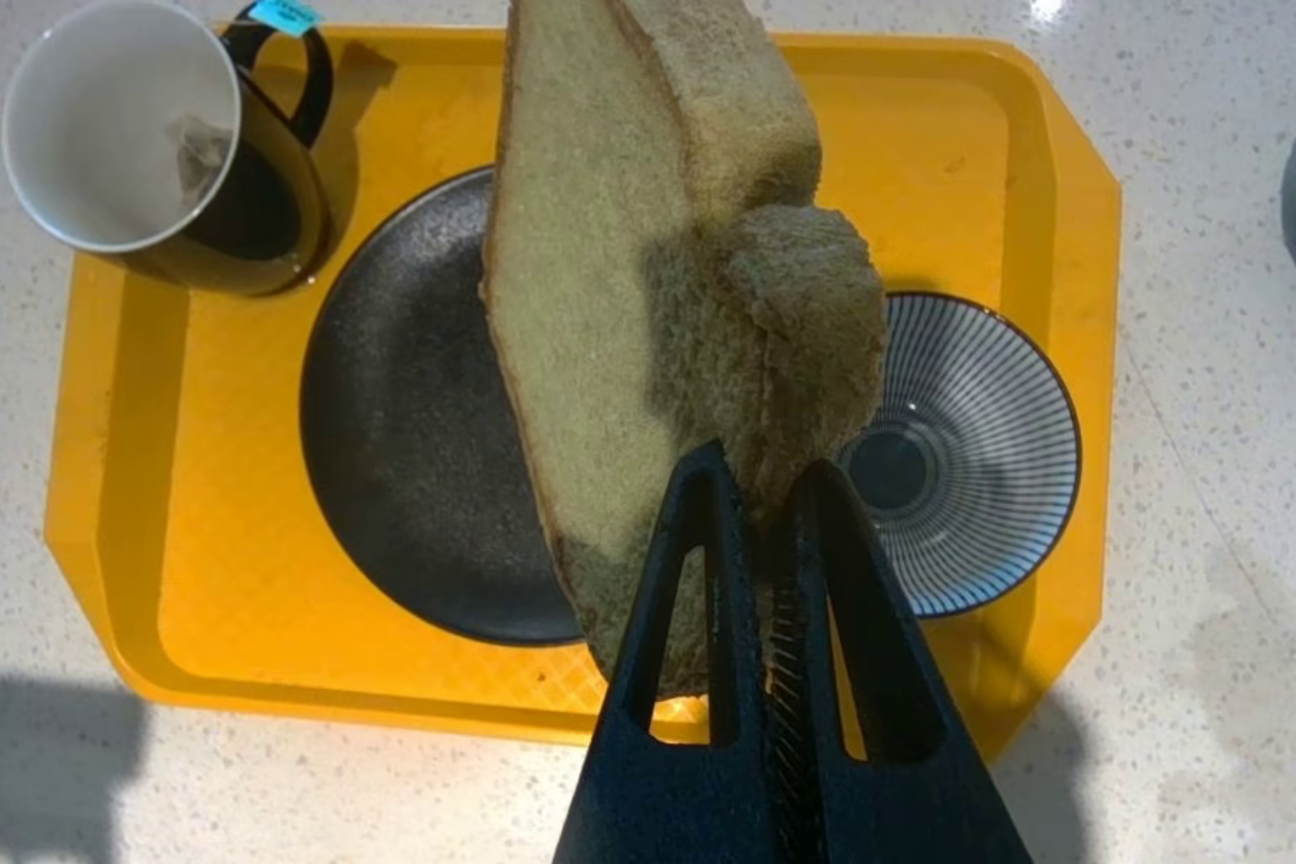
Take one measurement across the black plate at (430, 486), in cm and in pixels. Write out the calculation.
Real span ≈ 17.5 cm
Edge pixels: (381, 226), (459, 634)
Span in pixels = sqrt((459 - 381)^2 + (634 - 226)^2) = 415 px
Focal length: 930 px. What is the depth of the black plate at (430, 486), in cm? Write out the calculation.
Depth = focal length * real span / span in pixels = 930 * 17.5 / 415 = 39.2 cm
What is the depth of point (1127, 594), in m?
0.379
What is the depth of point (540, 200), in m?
0.175
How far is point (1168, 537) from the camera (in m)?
0.379
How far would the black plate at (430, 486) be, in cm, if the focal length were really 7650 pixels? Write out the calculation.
Depth = focal length * real span / span in pixels = 7650 * 17.5 / 415 = 322.6 cm
